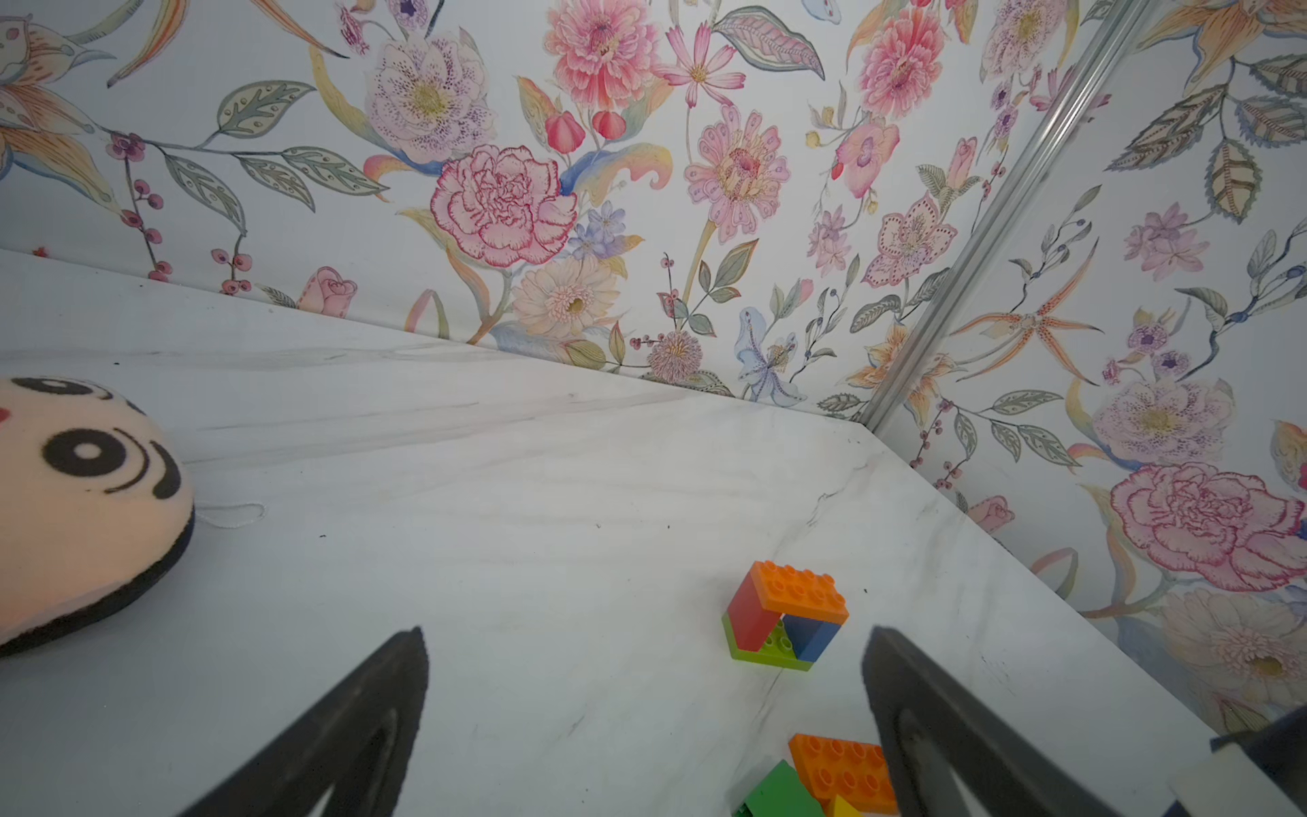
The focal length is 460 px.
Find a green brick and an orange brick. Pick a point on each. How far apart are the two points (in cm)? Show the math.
Green brick: pixel (778, 651), depth ≈ 32.6 cm
Orange brick: pixel (800, 594), depth ≈ 30.7 cm
Offset across the image ≈ 4.7 cm
Depth offset = 32.6 - 30.7 = 1.9 cm
Straight-line distance = √(offset across the image² + depth offset²) = √(4.7² + 1.9²) = 5.1 cm
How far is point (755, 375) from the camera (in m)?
0.788
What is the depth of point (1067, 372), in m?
0.675
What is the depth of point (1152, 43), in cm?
64.4
